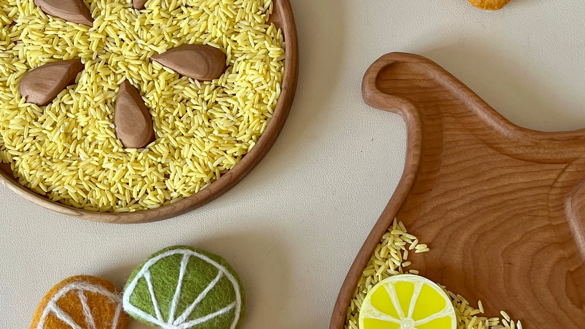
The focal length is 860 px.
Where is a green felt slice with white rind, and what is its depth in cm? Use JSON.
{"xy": [187, 295], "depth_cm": 38.9}
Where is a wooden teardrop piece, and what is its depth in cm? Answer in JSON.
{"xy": [193, 61], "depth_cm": 40.0}
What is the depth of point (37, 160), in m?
0.406
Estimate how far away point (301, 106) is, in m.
0.418
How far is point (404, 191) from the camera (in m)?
0.396
